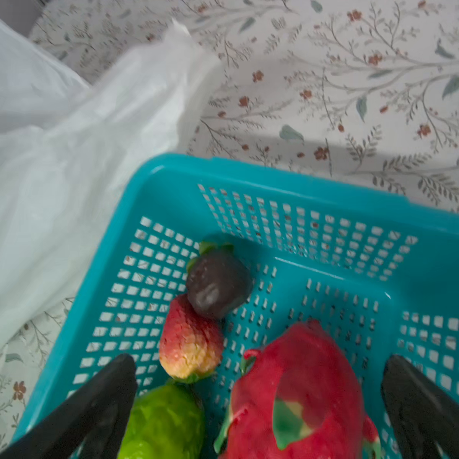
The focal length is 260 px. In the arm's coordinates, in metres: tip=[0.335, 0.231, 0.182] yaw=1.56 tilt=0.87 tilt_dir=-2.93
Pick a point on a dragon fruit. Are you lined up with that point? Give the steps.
Dragon fruit: at (297, 397)
Spot straight below the gripper: (291, 352)
Gap right in the image: about 0.005 m
Gap up in the image: about -0.021 m
Image right, in the arm's axes = (cos(yaw), sin(yaw)) = (cos(1.56), sin(1.56)) = (0.011, 1.000)
Image up, in the arm's axes = (-sin(yaw), cos(yaw)) = (-1.000, 0.011)
Move = gap right * image right + gap up * image up = 0.005 * (0.011, 1.000) + (-0.021) * (-1.000, 0.011) = (0.021, 0.005) m
Target = tip + move = (0.335, 0.231) + (0.021, 0.005) = (0.356, 0.236) m
Distance to move = sqrt(0.021^2 + 0.005^2) = 0.022 m
Lined up (within 0.02 m)? 0.022 >= 0.02, so no
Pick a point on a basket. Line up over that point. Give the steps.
Basket: at (292, 179)
Spot straight below the gripper: (291, 352)
Gap right in the image: about 0.010 m
Gap up in the image: about 0.103 m
Image right, in the arm's axes = (cos(yaw), sin(yaw)) = (cos(1.56), sin(1.56)) = (0.011, 1.000)
Image up, in the arm's axes = (-sin(yaw), cos(yaw)) = (-1.000, 0.011)
Move = gap right * image right + gap up * image up = 0.010 * (0.011, 1.000) + 0.103 * (-1.000, 0.011) = (-0.103, 0.011) m
Target = tip + move = (0.335, 0.231) + (-0.103, 0.011) = (0.232, 0.242) m
Distance to move = sqrt((-0.103)^2 + 0.011^2) = 0.104 m
Lined up before the move (within 0.02 m)? 0.104 >= 0.02, so no
